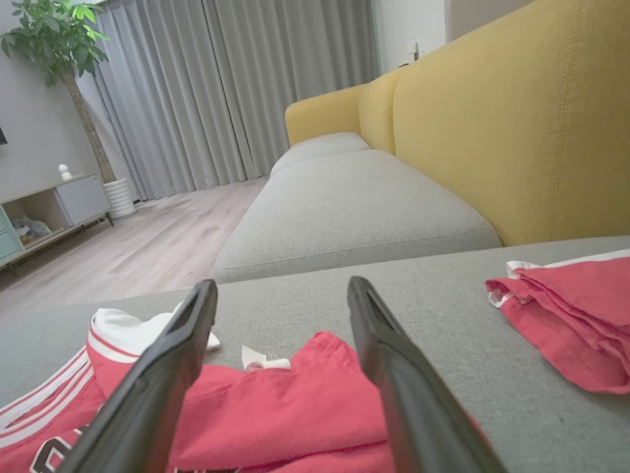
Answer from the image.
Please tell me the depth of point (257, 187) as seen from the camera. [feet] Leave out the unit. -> 10.5
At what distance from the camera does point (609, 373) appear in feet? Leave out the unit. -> 0.7
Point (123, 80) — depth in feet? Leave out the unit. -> 11.3
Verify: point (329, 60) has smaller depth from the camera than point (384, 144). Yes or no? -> no
